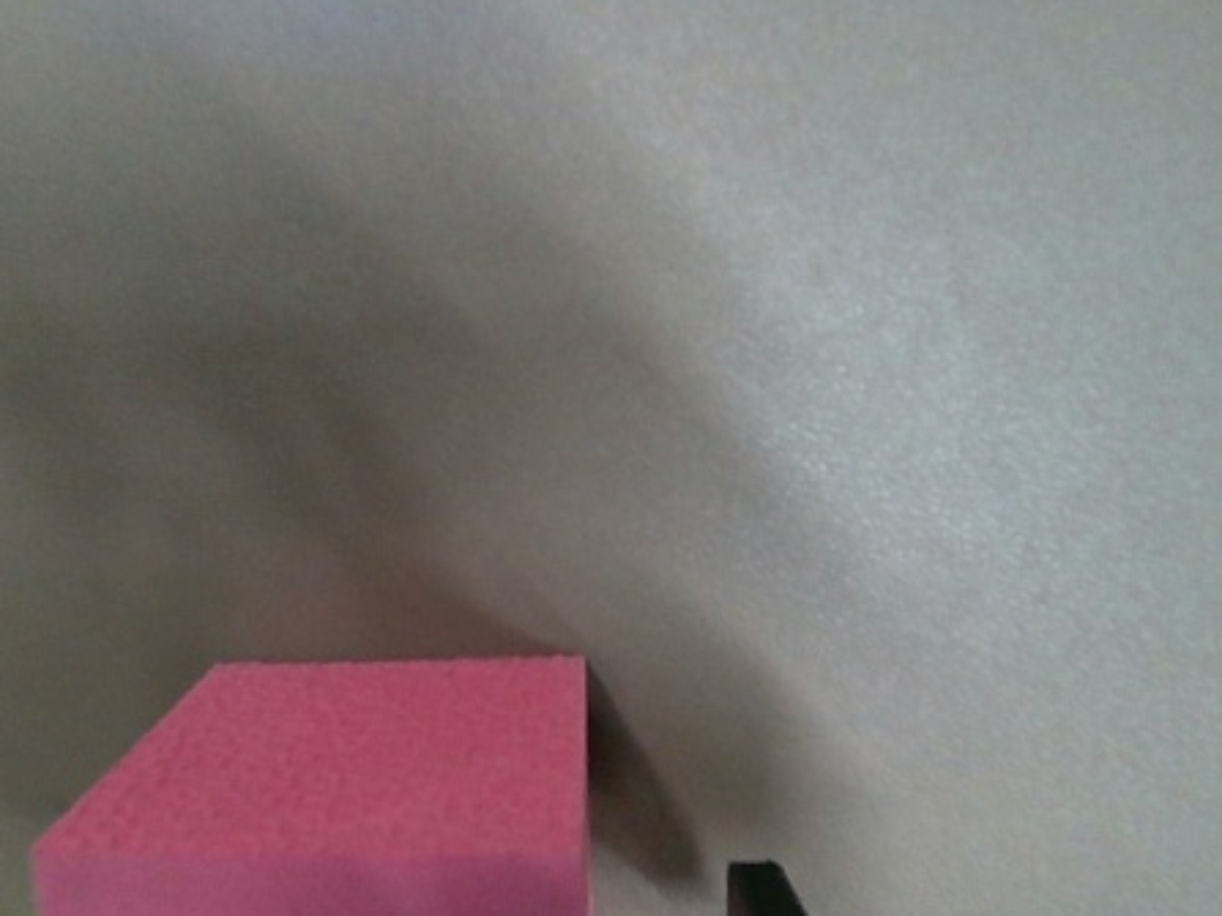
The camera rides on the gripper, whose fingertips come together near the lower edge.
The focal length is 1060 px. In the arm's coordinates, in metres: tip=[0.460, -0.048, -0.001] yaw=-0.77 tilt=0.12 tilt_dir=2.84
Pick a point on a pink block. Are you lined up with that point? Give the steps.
Pink block: at (313, 903)
Where the gripper would land: (444, 869)
Gap right in the image ≈ -0.003 m
Gap up in the image ≈ 0.029 m (as if seen from straight overhead; perspective puts the point's pixel below the landing spot)
Image right, in the arm's axes = (cos(yaw), sin(yaw)) = (cos(-0.77), sin(-0.77)) = (0.718, -0.696)
Image up, in the arm's axes = (-sin(yaw), cos(yaw)) = (0.696, 0.718)
Move = gap right · image right + gap up · image up = -0.003 · (0.718, -0.696) + 0.029 · (0.696, 0.718) = (0.018, 0.023) m
Target = tip + move = (0.460, -0.048) + (0.018, 0.023) = (0.478, -0.025) m
Length of the move = √(0.018² + 0.023²) = 0.029 m
Lined up (within 0.02 m)? 0.029 ≥ 0.02, so no
